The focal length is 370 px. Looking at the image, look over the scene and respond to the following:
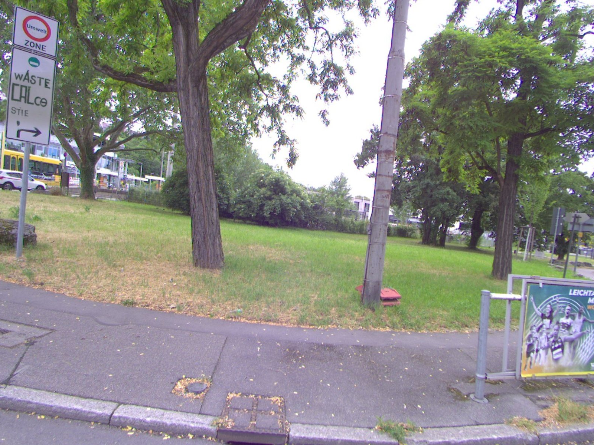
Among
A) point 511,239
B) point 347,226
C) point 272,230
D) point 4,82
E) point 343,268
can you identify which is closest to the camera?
point 4,82

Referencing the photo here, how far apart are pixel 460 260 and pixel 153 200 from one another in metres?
28.4

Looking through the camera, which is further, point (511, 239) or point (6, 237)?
point (511, 239)

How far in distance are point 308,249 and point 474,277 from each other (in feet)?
17.1

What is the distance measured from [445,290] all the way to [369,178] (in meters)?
22.2

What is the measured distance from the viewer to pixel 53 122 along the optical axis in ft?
20.5

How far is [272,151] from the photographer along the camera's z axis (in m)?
11.5

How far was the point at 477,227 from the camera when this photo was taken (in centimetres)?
3213

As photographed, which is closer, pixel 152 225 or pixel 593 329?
pixel 593 329

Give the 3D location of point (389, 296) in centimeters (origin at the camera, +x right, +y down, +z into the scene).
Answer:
(149, 114, 582)

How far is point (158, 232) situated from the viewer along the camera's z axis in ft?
40.4

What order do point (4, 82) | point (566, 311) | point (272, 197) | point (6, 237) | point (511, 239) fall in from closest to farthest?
point (566, 311)
point (4, 82)
point (6, 237)
point (511, 239)
point (272, 197)

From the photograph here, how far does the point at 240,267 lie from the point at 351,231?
25.4m

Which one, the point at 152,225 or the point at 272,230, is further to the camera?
the point at 272,230

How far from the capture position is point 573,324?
358 centimetres

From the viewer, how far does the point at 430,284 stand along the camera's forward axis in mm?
8027

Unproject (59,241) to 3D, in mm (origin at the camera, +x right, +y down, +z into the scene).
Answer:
(-5298, 406, 8259)

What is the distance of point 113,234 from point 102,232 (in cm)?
52

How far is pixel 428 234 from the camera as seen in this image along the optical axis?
29.2 m

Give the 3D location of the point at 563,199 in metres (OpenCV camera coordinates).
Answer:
(19.02, -1.58, 25.95)

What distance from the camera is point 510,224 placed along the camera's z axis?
10822 millimetres

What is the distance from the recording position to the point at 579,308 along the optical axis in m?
3.60

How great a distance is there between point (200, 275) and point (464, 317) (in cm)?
459
